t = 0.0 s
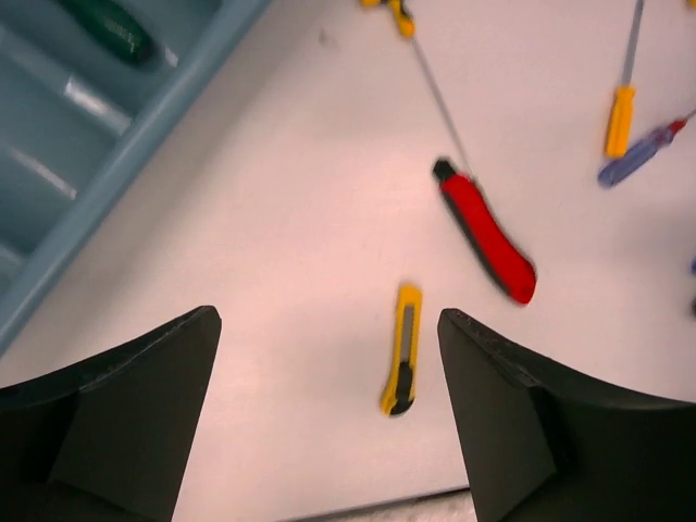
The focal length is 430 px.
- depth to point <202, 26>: 0.311m.
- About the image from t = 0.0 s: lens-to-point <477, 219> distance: 0.382m.
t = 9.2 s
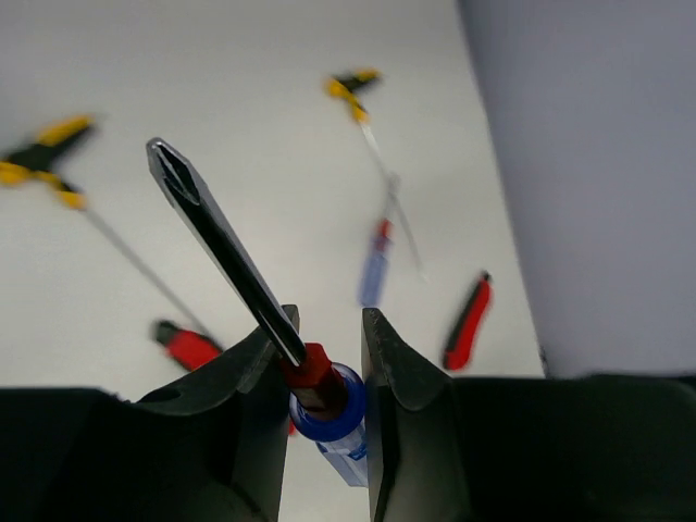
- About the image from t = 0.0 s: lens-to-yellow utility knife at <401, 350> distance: 0.398m.
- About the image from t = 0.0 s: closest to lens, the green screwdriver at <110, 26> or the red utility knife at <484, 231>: The green screwdriver.
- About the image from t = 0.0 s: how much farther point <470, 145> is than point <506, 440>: 0.300m.
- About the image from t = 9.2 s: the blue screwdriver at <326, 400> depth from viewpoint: 0.109m.
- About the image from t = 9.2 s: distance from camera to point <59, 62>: 0.320m.
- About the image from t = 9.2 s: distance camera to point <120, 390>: 0.330m.
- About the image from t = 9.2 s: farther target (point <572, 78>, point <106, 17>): Point <572, 78>.
